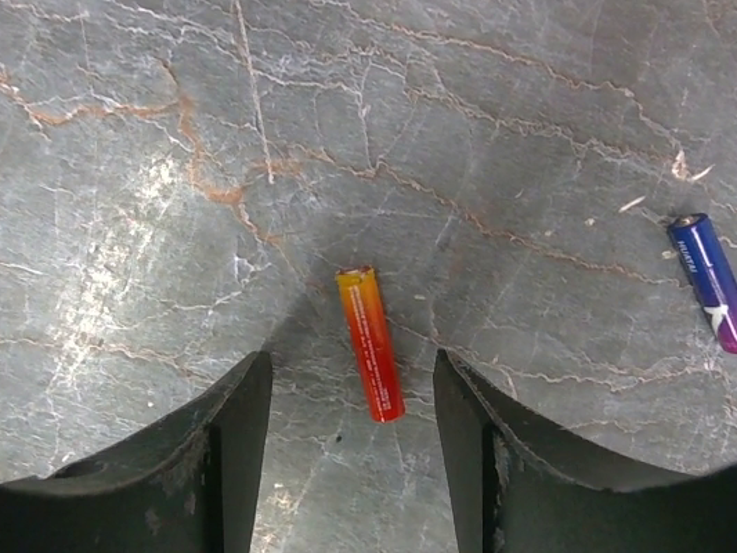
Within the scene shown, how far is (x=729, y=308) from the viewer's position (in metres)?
0.154

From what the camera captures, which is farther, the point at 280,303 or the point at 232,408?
the point at 280,303

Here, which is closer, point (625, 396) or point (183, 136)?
point (183, 136)

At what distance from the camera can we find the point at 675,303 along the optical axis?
163 mm

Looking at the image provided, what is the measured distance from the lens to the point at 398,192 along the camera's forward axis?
0.492ft

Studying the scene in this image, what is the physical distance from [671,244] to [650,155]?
2.7cm

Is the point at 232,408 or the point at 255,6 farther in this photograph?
the point at 255,6

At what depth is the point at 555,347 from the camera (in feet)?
0.527

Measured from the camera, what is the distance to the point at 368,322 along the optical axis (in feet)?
0.473

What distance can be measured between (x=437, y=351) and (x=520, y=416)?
5.4 cm

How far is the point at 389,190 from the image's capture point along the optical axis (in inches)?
5.89

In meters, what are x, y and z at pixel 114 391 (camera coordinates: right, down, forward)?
(-0.071, 0.032, 0.149)

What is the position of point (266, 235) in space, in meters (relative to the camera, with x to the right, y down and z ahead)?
(-0.028, -0.011, 0.148)

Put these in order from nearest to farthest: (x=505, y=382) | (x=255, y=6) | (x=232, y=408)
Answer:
(x=232, y=408)
(x=255, y=6)
(x=505, y=382)

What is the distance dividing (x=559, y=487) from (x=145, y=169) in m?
0.126

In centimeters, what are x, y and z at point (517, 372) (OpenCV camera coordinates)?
(4.4, 2.9, 16.0)

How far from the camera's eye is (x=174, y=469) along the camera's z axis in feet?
0.238

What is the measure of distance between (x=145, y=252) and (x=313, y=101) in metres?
0.060

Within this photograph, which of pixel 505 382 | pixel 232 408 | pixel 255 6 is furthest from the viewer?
pixel 505 382

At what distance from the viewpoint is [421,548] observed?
0.165 m

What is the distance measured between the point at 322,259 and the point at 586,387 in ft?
0.291

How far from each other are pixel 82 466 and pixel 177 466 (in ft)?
0.047

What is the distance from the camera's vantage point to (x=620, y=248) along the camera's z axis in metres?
0.159
